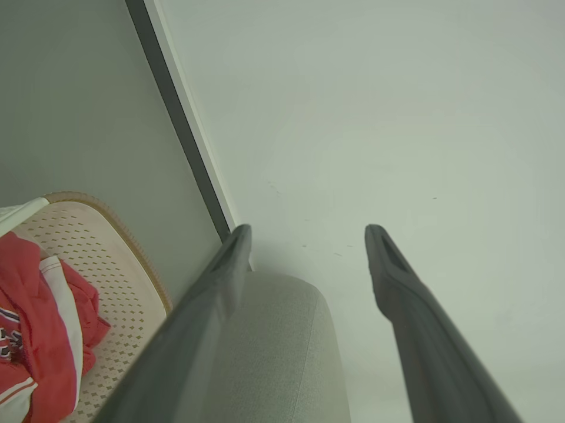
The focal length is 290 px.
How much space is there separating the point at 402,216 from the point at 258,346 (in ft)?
1.46

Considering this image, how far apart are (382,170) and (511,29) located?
1.062ft

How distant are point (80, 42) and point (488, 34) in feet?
2.29

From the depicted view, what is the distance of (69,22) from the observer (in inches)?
19.27

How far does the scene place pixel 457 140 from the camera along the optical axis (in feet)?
1.80

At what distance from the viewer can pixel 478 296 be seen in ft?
2.42

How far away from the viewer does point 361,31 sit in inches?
19.52

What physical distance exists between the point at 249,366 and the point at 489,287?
662 mm

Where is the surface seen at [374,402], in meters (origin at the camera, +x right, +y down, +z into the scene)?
(0.396, 0.828, 1.146)

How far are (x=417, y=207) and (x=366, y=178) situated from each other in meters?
0.14

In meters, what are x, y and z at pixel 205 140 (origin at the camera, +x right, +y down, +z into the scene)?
(-0.170, -0.162, 0.662)

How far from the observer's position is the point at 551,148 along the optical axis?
0.51m

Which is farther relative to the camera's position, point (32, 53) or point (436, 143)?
point (436, 143)

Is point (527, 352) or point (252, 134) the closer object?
point (252, 134)

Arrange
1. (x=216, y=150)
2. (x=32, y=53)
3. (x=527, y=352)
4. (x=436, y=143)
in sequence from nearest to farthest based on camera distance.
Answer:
1. (x=32, y=53)
2. (x=436, y=143)
3. (x=216, y=150)
4. (x=527, y=352)

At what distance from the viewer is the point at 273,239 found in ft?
2.55

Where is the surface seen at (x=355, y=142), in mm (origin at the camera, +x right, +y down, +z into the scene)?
(156, -148, 599)

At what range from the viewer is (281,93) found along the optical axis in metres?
0.58

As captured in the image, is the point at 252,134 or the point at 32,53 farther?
the point at 252,134

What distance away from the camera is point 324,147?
617 millimetres

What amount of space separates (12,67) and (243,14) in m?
0.36

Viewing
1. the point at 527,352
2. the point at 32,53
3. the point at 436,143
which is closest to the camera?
the point at 32,53

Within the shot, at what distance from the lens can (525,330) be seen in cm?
76.4
